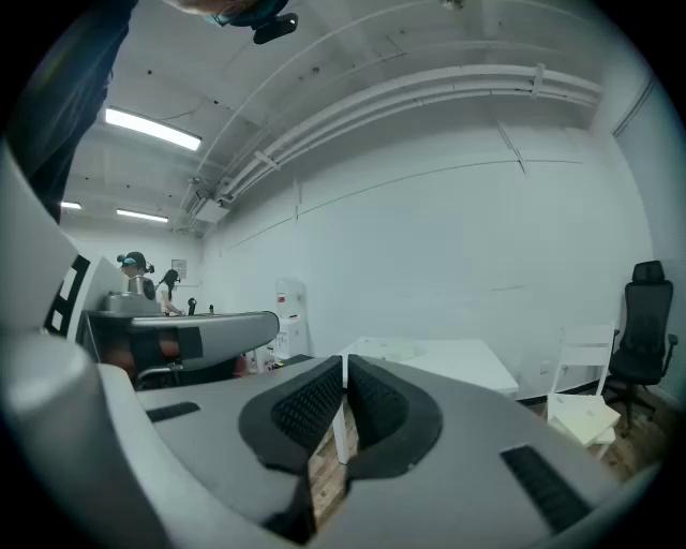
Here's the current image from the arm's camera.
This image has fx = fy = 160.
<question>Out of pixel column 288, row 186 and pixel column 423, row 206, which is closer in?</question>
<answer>Pixel column 423, row 206</answer>
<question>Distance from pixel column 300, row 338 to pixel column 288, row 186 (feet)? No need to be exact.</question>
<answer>7 ft</answer>
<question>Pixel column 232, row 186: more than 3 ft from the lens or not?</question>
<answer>Yes</answer>
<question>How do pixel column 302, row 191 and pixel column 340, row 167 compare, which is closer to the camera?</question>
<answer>Pixel column 340, row 167</answer>
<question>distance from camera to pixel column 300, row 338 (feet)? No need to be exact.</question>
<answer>6 ft</answer>
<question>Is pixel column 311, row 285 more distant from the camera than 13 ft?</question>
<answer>No</answer>
